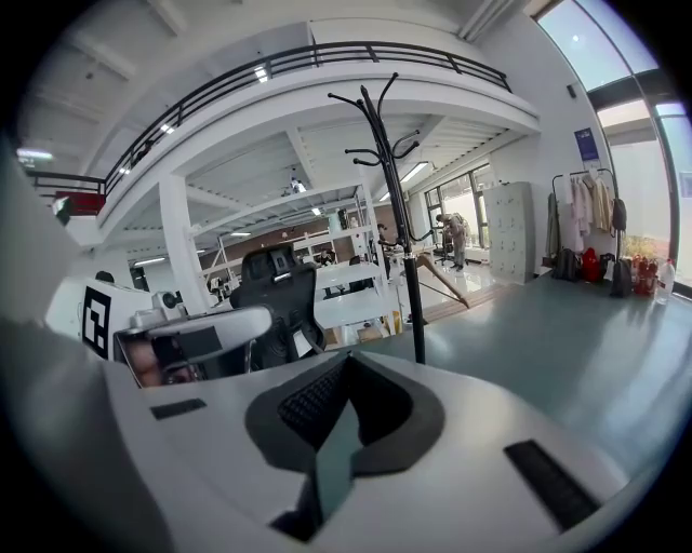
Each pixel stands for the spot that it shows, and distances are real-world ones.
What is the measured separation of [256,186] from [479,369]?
14.535 ft

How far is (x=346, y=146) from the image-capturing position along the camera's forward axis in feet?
7.967

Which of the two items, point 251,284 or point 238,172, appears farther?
point 238,172

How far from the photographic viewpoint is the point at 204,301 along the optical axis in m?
1.571

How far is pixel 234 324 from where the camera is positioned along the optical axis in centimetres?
11.9

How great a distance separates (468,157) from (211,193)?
5864 millimetres

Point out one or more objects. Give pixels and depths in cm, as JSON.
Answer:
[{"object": "rack", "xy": [399, 217], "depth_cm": 61.1}]

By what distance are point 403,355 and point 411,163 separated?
13.179 ft

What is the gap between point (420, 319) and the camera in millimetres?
695

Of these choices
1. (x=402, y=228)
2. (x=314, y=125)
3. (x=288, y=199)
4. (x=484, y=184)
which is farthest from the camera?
(x=484, y=184)

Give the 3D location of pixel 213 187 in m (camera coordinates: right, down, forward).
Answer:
(-2.511, -1.611, 2.352)

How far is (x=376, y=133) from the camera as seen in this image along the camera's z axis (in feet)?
1.691

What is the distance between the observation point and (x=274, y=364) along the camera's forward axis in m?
0.916

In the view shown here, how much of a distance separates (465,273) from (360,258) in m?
2.958

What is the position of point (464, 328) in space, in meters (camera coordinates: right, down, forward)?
(1.247, 0.598, 1.470)

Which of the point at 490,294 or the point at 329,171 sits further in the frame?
the point at 329,171

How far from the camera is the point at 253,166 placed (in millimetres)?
2254

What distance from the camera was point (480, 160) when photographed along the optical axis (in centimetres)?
277.0
